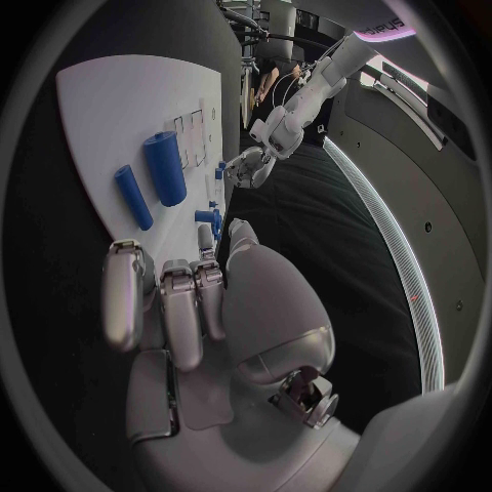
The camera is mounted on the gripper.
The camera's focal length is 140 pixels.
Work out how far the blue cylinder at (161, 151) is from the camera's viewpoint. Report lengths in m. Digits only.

0.108

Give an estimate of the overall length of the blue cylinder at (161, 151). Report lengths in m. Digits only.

0.065

